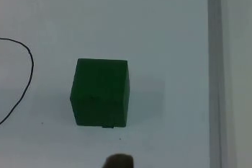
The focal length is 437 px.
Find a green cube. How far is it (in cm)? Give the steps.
Pixel: (101, 91)
Edges: (98, 126), (101, 59)
Apparent span = sqrt((101 - 98)^2 + (126 - 59)^2) = 67 px
True span: about 6.7 cm
Distance from the camera = focal length * true span / apparent span = 437 * 6.7 / 67 = 43.7 cm
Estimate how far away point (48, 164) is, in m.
0.415
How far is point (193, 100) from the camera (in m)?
0.457
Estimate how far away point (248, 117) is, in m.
0.444
